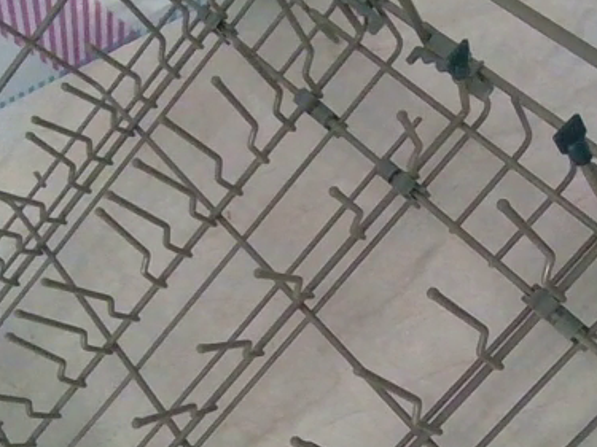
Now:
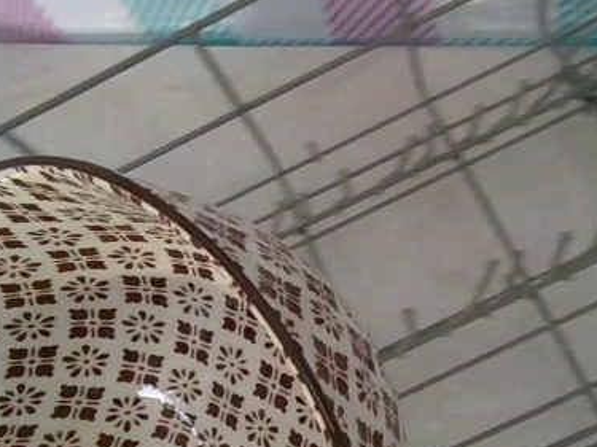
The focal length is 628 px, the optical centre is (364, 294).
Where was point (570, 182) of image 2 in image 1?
[228, 108]
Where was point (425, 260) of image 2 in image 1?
[140, 228]
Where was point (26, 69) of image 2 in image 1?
out of view
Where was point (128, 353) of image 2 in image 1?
out of view
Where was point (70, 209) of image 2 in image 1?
out of view
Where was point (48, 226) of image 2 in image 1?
out of view
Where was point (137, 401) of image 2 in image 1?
out of view
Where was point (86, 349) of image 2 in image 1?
out of view
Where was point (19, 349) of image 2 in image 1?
out of view
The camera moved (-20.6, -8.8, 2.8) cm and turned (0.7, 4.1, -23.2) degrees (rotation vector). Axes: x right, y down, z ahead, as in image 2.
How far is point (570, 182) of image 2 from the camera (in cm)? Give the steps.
Match in image 1: (228, 108)
Lens distortion: small
Without the rotation = (228, 108) rotated by (-0.7, -4.1, 23.2) degrees = (266, 66)
Disparity in x = 266 - 570 = -304 px
Pixels from centre = 266 - 364 = -98 px
Depth = (focal length * move right - pixels from centre * move ahead) / disparity = (628 * (-20.6) - (-98) * 2.8) / (-304) = (-12936.8 - (-274.4)) / (-304) = -12662.4 / (-304) = 41.7 cm
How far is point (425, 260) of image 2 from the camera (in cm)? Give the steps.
Match in image 1: (140, 228)
Lens distortion: small
Without the rotation = (140, 228) rotated by (-0.7, -4.1, 23.2) degrees = (134, 140)
Disparity in x = 134 - 425 = -291 px
Pixels from centre = 134 - 364 = -230 px
Depth = (focal length * move right - pixels from centre * move ahead) / disparity = (628 * (-20.6) - (-230) * 2.8) / (-291) = (-12936.8 - (-644)) / (-291) = -12292.8 / (-291) = 42.2 cm
